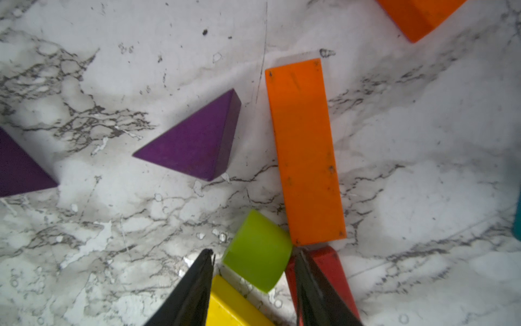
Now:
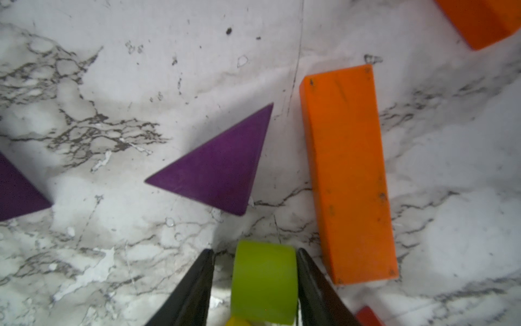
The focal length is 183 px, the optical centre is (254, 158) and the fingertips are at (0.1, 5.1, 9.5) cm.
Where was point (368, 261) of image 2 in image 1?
[321, 225]
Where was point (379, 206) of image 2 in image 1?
[328, 177]
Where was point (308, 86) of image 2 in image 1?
[268, 77]
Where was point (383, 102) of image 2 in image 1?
[336, 89]
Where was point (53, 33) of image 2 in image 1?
[58, 38]
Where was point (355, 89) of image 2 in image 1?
[307, 79]
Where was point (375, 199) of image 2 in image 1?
[325, 171]
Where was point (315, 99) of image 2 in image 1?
[274, 88]
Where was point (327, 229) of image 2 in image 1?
[286, 197]
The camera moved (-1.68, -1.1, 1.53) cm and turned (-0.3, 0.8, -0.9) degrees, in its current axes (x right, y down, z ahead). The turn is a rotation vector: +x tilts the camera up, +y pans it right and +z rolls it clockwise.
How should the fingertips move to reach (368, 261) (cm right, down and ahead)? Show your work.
Same point in image 1: (321, 225)
Lens distortion: small
Without the rotation = (321, 225) rotated by (0.3, -0.8, 0.9) degrees = (317, 225)
Parallax in x = 317 − 368 = -51 px
Pixels from centre = 317 − 254 = 63 px
Depth = (focal length × move right − pixels from centre × move ahead) / parallax = (183 × (-1.68) − 63 × 1.53) / (-51) = (-307.44 − 96.39) / (-51) = -403.83 / (-51) = 7.9 cm
Right of the camera ≈ 4.9 cm
Down from the camera ≈ 4.1 cm
From the fingertips = (right, down, depth) − fingertips = (4.9, 4.1, 7.9) − (0.1, 5.1, 9.5) = (4.8, -1.0, -1.6) cm
Between the fingers? maybe
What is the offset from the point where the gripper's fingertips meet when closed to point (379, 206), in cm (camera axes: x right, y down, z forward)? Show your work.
Same point in image 1: (328, 177)
Lens distortion: small
Without the rotation = (328, 177) rotated by (0.3, -0.8, 0.9) degrees = (325, 177)
Parallax in x = 325 − 379 = -54 px
Pixels from centre = 325 − 254 = 71 px
Depth = (focal length × move right − pixels from centre × move ahead) / parallax = (183 × (-1.68) − 71 × 1.53) / (-54) = (-307.44 − 108.63) / (-54) = -416.07 / (-54) = 7.7 cm
Right of the camera = (x − centre x) × depth / focal length = (379 − 254) × 7.7 / 183 = 5.3 cm
Down from the camera = (y − centre y) × depth / focal length = (206 − 158) × 7.7 / 183 = 2.0 cm
From the fingertips = (right, down, depth) − fingertips = (5.3, 2.0, 7.7) − (0.1, 5.1, 9.5) = (5.2, -3.1, -1.8) cm
Between the fingers? no
